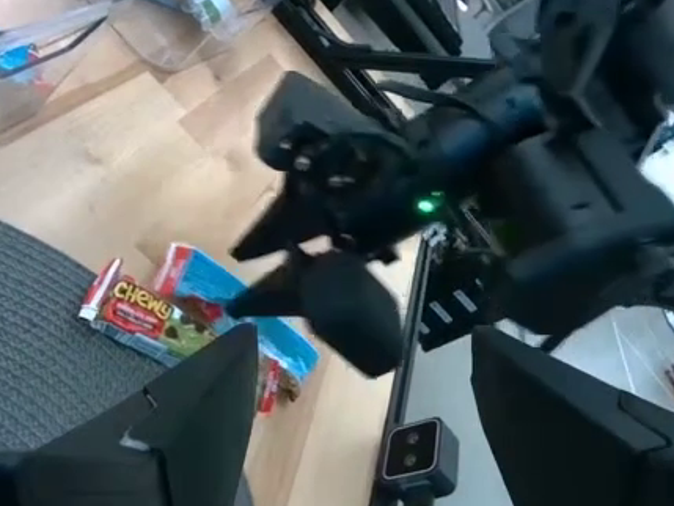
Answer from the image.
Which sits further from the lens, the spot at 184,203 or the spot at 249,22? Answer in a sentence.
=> It would be the spot at 249,22.
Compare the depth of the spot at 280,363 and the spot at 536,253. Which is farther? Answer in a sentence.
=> The more distant is the spot at 280,363.
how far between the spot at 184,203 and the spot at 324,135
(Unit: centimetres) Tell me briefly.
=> Estimated: 16.4 cm.
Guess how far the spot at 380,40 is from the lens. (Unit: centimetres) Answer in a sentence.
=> It's roughly 91.2 cm from the lens.
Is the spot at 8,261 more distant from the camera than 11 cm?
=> yes
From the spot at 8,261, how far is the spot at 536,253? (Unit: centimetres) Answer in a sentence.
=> It comes to 24.3 cm.
